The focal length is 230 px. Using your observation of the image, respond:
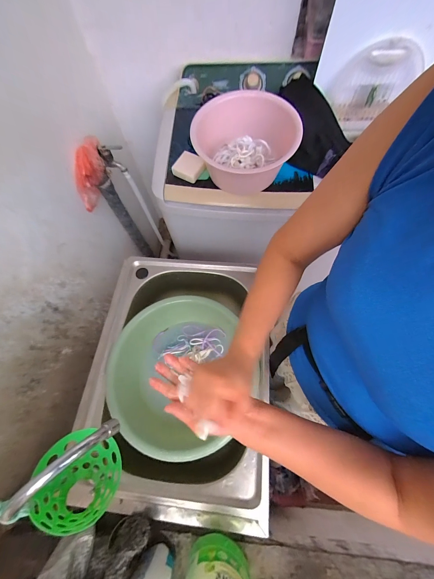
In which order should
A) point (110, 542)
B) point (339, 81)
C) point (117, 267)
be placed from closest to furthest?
point (110, 542) < point (339, 81) < point (117, 267)

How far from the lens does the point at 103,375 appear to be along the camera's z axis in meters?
0.595

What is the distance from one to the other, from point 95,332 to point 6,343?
0.331m

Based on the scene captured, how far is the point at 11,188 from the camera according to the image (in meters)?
0.523

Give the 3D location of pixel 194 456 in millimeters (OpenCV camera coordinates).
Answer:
(-52, 377, 517)

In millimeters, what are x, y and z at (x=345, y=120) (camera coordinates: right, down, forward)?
(411, -537, 727)

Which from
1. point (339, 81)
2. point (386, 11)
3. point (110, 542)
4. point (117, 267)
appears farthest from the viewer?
point (117, 267)

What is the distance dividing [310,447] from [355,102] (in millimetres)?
910

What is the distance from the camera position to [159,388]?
0.365 m

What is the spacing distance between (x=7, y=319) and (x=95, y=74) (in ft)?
3.123

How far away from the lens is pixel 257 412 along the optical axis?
1.049 ft

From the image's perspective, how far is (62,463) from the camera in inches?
11.86

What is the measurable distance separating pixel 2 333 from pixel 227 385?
0.539m

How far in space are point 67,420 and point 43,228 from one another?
0.596 metres

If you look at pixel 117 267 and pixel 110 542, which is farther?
pixel 117 267

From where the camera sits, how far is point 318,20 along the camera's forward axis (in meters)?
0.622

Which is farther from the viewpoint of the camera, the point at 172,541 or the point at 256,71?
the point at 256,71

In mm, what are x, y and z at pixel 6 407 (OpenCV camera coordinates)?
(-480, 270, 521)

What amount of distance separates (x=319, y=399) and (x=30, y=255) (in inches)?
28.08

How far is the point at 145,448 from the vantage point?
0.511 m

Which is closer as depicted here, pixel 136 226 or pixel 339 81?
pixel 339 81

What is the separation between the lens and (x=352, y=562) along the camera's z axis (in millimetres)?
452

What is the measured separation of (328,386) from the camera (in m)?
0.352
